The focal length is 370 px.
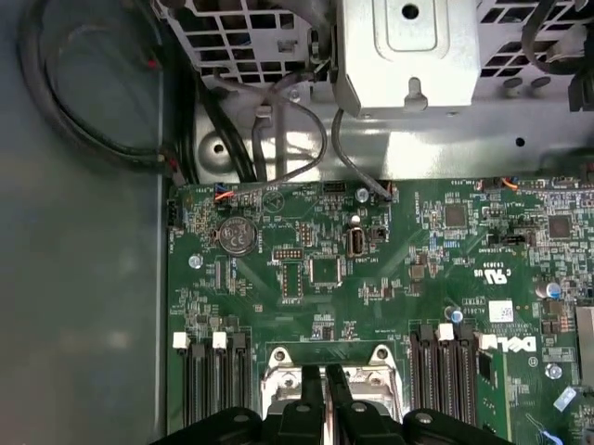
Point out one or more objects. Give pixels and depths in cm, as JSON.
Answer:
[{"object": "green motherboard", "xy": [306, 269], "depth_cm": 20.5}]

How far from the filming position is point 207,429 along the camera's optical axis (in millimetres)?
96

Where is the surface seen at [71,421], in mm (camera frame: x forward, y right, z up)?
(125, -77, -67)

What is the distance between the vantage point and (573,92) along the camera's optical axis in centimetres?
16.5

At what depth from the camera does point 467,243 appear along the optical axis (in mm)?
204

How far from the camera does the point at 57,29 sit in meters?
0.12

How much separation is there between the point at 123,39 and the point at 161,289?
4.98 inches

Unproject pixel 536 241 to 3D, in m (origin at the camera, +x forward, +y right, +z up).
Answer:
(0.203, 0.134, -0.008)

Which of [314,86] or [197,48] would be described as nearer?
[197,48]

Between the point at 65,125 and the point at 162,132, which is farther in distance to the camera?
the point at 162,132

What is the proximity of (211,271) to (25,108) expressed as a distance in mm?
119

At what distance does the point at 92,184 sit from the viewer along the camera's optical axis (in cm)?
14.2

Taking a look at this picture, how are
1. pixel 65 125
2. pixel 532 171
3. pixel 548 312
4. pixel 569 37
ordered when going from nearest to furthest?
pixel 65 125 < pixel 569 37 < pixel 548 312 < pixel 532 171

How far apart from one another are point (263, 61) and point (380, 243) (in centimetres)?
11.7

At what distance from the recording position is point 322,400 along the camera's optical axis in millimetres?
120

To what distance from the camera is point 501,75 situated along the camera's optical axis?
0.22 meters

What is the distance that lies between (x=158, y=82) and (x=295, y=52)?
0.259 feet

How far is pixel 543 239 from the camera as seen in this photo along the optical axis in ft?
0.67
